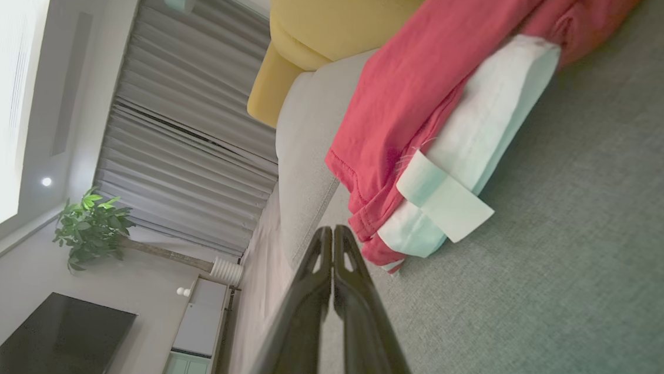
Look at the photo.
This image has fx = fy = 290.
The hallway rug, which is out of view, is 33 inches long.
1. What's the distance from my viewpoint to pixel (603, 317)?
0.10 m.
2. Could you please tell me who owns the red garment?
I'm sorry, but I can't tell who owns it from the photo.
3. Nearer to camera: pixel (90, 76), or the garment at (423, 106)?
The garment at (423, 106).
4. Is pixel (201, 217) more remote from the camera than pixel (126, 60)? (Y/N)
Y.
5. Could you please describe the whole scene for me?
The view appears turned on its side and shows a room with grey curtains, a leafy potted plant and a dark screen. In the foreground, a red and white piece of fabric lies on a grey upholstered surface, near something yellow. The dark tips of a gripper reach in from the bottom edge.
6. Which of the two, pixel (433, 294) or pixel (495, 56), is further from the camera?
Pixel (433, 294).
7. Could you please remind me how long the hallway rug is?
It's 33 inches long.
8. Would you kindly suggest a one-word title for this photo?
Laundry
